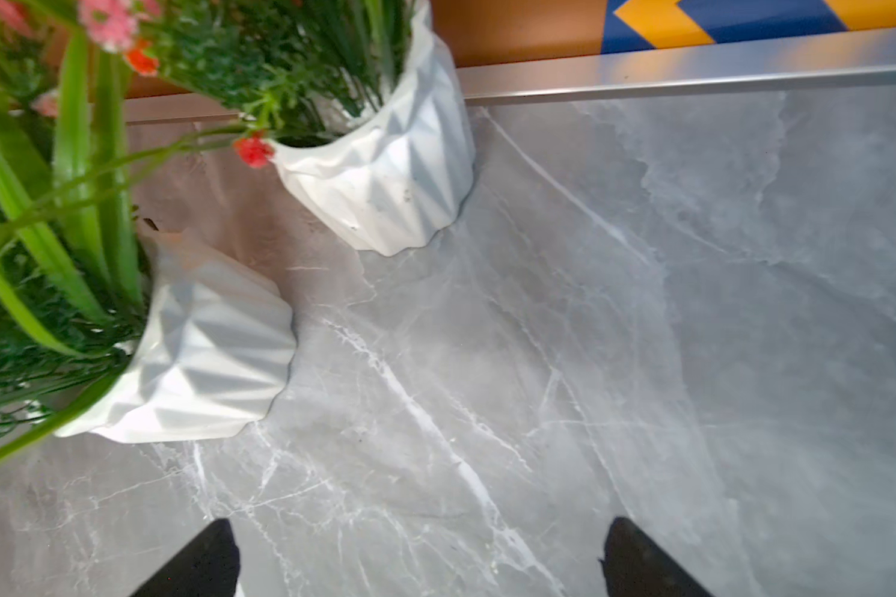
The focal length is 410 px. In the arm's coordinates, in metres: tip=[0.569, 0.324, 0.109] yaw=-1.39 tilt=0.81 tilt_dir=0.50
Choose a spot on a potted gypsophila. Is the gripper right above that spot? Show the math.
Potted gypsophila: at (305, 39)
Going straight down, the gripper lands at: (485, 496)
Offset right in the image ≈ -0.030 m
Offset up in the image ≈ 0.129 m
Image right, in the arm's axes = (cos(yaw), sin(yaw)) = (cos(-1.39), sin(-1.39)) = (0.180, -0.984)
Image up, in the arm's axes = (-sin(yaw), cos(yaw)) = (0.984, 0.180)
Move = offset right · image right + offset up · image up = -0.030 · (0.180, -0.984) + 0.129 · (0.984, 0.180) = (0.122, 0.053) m
Goal = tip + move = (0.569, 0.324) + (0.122, 0.053) = (0.691, 0.377) m
Length of the move = √(0.122² + 0.053²) = 0.133 m
Lined up (within 0.02 m)? 0.133 ≥ 0.02, so no
